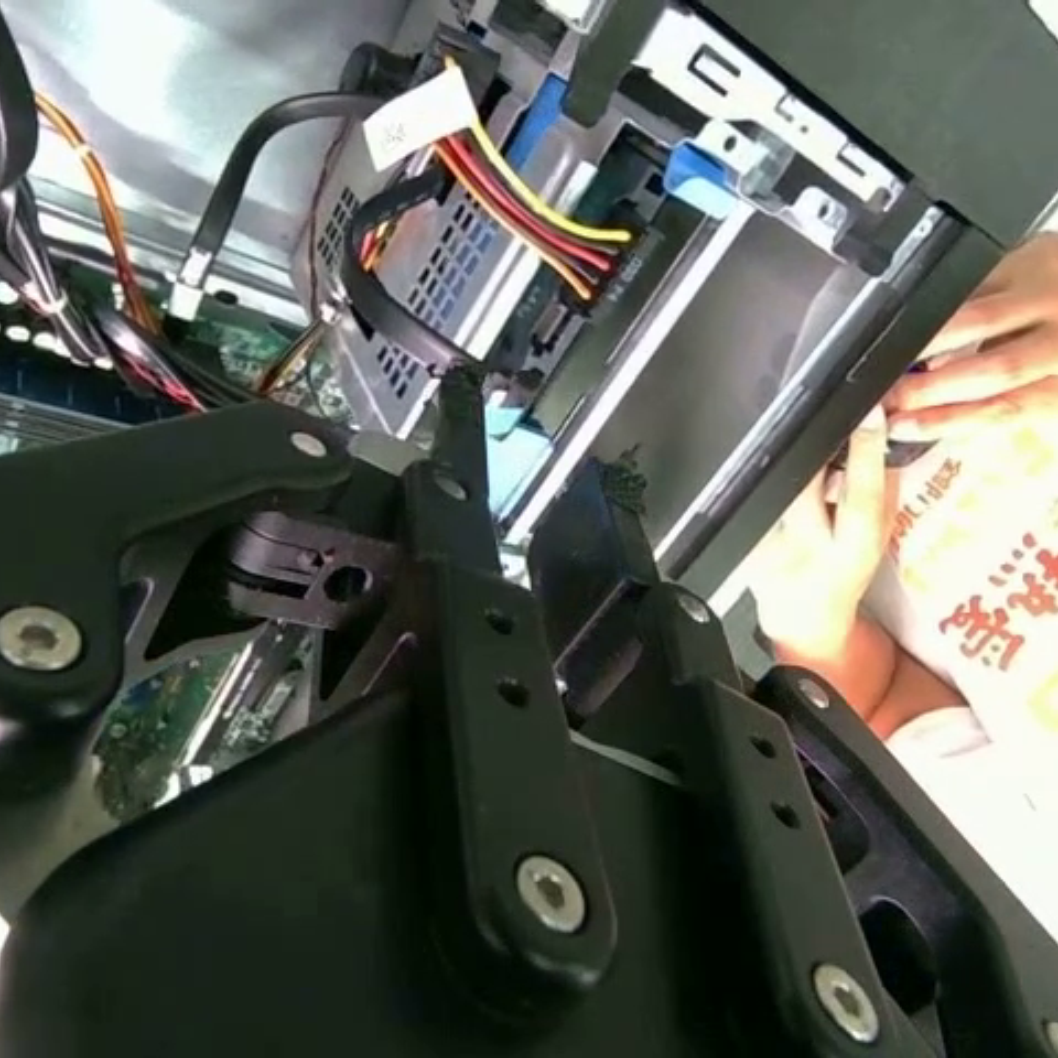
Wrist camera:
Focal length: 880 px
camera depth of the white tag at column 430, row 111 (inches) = 7
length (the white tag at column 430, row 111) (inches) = 1
